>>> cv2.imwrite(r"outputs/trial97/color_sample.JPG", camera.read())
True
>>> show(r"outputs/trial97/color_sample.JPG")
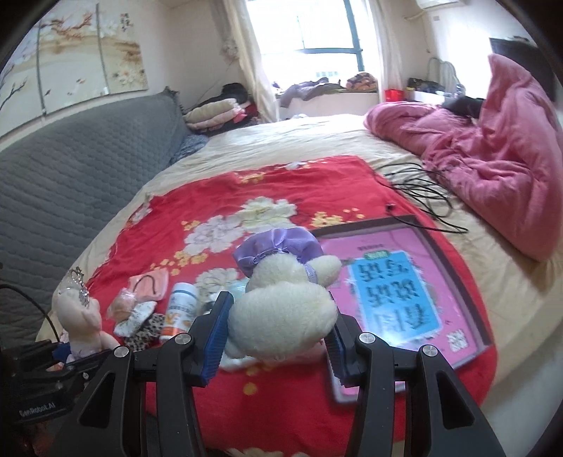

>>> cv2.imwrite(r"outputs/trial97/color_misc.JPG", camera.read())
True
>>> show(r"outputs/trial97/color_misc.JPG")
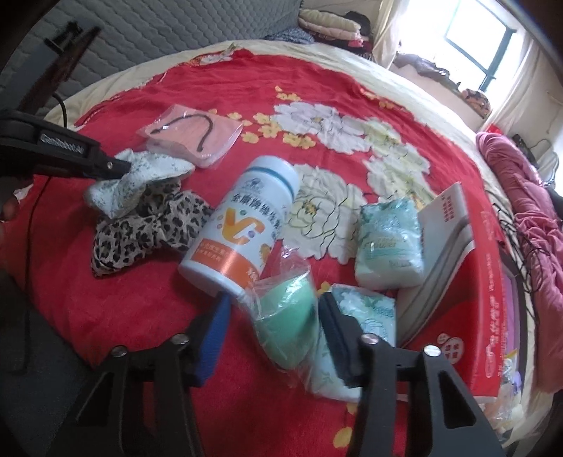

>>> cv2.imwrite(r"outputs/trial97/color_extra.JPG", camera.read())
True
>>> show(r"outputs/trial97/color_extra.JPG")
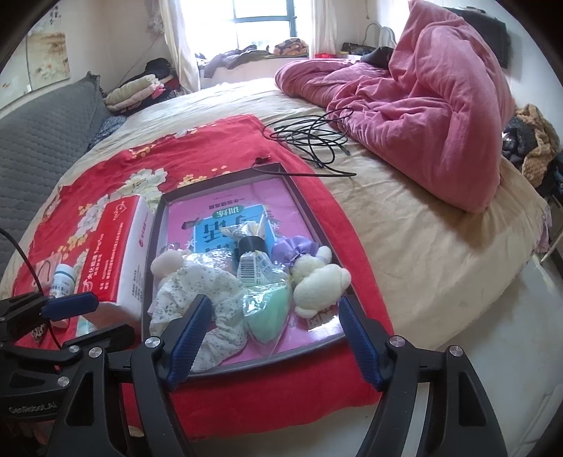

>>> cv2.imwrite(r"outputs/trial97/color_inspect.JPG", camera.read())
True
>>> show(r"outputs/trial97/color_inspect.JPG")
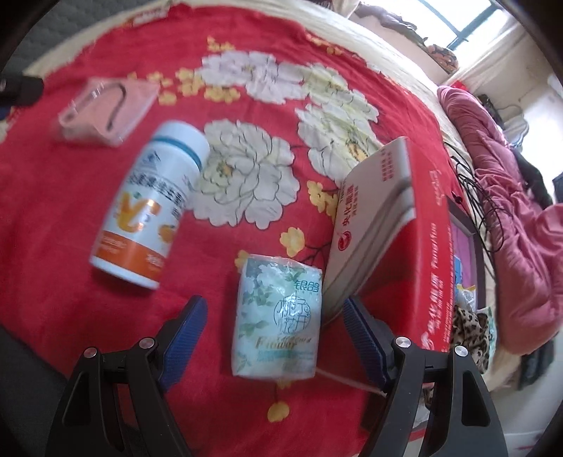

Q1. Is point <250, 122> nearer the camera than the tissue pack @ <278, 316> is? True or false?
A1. false

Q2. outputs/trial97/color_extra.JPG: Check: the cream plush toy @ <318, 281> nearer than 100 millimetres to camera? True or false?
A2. false

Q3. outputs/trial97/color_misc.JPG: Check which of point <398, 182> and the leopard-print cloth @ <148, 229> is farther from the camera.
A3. point <398, 182>

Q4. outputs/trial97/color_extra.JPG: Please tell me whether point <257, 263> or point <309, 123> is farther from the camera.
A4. point <309, 123>

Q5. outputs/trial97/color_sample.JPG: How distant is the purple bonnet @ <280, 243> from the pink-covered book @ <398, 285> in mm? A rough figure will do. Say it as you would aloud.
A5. two hundred sixty-five millimetres

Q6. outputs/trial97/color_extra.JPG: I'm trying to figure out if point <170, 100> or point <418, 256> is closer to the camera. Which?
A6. point <418, 256>

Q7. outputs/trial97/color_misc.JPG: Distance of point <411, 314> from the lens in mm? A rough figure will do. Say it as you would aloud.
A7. one hundred thirty-one millimetres

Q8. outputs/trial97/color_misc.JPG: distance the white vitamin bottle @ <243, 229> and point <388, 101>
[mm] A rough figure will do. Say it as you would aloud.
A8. six hundred two millimetres

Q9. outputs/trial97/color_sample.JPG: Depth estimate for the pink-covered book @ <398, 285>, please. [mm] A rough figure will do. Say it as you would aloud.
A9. three hundred three millimetres

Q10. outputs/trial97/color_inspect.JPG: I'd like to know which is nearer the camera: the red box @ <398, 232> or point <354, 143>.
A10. the red box @ <398, 232>

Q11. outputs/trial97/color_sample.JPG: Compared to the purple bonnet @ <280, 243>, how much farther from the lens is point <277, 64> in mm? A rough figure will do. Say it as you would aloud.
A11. two thousand three hundred fifteen millimetres

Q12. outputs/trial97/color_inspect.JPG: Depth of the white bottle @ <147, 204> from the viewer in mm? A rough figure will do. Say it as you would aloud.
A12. one hundred five millimetres

